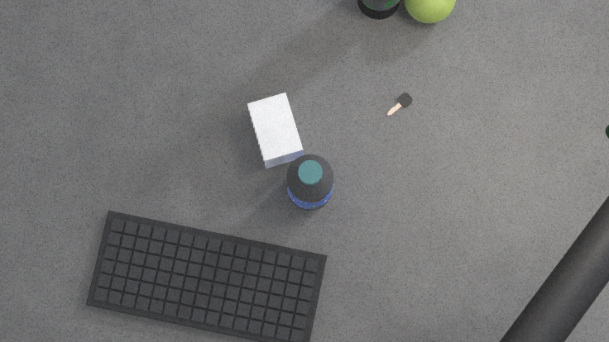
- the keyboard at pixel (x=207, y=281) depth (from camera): 1.46 m
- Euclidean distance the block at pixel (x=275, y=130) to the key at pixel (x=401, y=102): 0.19 m
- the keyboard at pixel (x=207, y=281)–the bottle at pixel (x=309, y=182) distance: 0.22 m
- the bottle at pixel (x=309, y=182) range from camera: 1.36 m
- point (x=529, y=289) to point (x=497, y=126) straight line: 0.23 m
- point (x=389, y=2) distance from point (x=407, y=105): 0.15 m
